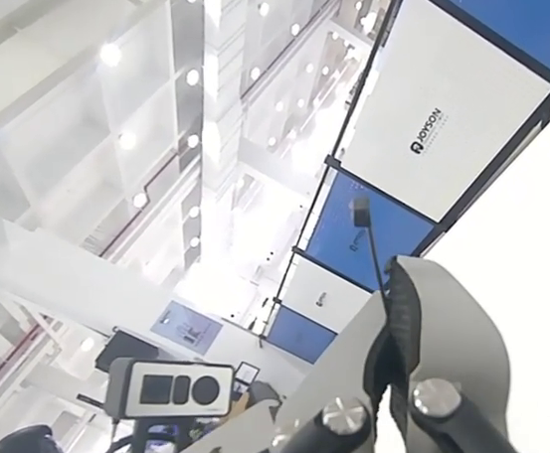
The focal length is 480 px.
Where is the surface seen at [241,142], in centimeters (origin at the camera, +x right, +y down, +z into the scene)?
(-40.1, -141.2, 856.2)

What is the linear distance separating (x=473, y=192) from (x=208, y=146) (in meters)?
6.205

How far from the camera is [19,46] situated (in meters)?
6.929

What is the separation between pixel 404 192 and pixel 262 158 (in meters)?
5.316

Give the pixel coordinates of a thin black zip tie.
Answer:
(373, 246)

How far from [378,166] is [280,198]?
5218 mm

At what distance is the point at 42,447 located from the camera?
177.9 centimetres

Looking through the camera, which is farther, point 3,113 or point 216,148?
point 216,148

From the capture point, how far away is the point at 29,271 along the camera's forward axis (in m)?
6.477

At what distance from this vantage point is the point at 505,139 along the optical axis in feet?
8.472

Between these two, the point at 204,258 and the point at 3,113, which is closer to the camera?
the point at 3,113

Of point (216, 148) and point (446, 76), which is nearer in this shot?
point (446, 76)

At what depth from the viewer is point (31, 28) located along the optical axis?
23.015ft

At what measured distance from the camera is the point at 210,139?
861.3 cm

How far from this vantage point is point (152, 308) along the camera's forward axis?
630.5 centimetres

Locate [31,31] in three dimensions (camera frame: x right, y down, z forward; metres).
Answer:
(-2.784, -2.312, 7.012)

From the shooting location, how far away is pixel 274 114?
334.50 inches

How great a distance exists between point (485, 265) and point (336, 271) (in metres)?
3.913
